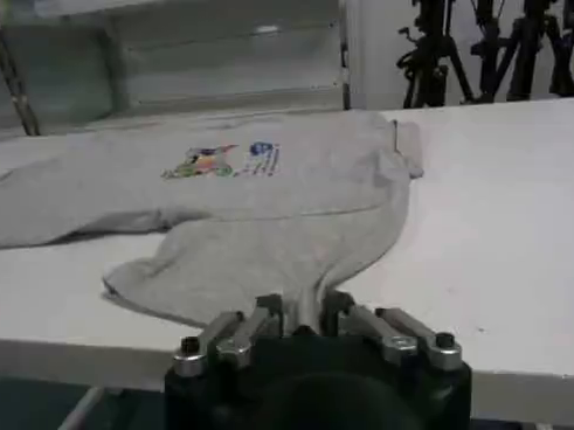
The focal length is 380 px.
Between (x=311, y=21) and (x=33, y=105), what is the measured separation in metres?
0.921

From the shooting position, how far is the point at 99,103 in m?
1.407

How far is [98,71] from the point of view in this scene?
1414 mm

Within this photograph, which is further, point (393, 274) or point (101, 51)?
point (101, 51)

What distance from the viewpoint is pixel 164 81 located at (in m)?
1.510

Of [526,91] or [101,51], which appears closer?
[526,91]

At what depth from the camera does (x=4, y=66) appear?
1091 mm

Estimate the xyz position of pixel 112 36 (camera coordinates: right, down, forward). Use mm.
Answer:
(-658, -672, 1452)

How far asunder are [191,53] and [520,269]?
1.456 m

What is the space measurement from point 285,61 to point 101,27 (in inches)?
27.22

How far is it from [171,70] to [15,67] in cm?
52.7

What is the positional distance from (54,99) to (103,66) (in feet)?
0.967

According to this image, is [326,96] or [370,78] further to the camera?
[370,78]

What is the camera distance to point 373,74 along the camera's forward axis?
1.419 m

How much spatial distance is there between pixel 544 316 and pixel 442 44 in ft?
3.333

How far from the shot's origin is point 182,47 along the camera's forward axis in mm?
1435

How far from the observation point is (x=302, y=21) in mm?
1310

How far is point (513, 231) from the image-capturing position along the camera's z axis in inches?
10.81

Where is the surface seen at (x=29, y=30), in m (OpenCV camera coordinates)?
(-0.753, -0.538, 1.126)

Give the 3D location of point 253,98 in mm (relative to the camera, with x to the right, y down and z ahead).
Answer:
(-98, -339, 1122)

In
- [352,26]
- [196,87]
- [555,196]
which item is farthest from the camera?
[196,87]

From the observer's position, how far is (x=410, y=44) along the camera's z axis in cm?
136.4

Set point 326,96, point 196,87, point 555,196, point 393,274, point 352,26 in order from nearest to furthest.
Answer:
point 393,274 < point 555,196 < point 326,96 < point 352,26 < point 196,87
